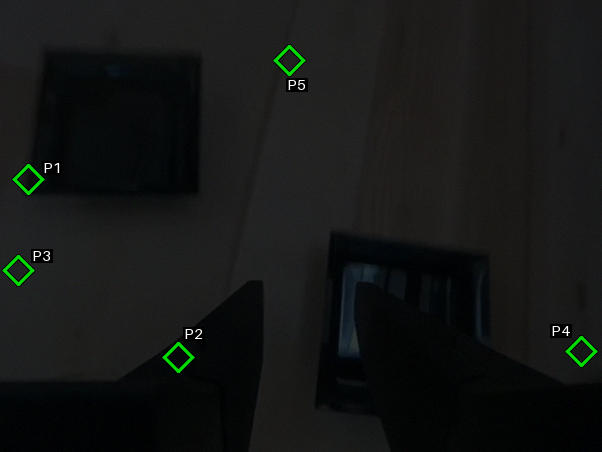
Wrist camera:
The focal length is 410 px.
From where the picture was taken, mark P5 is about 19.1cm away.
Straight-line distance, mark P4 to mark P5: 17.6cm.
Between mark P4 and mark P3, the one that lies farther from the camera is mark P4.
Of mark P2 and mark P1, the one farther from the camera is mark P1.
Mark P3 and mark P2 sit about 11.7cm from each other.
